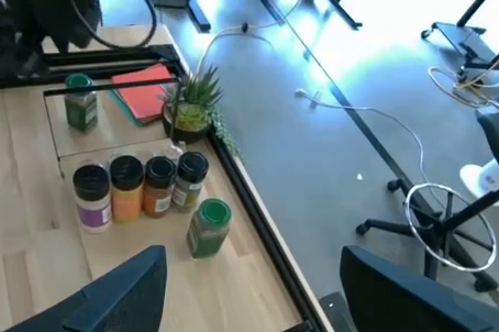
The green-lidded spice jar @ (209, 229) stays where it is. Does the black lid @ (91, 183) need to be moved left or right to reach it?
right

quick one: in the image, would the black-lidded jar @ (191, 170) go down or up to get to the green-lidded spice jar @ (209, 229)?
down

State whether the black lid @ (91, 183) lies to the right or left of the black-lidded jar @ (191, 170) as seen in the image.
left

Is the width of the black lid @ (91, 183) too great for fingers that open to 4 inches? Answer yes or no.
No.

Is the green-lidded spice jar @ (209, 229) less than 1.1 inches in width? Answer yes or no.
No.

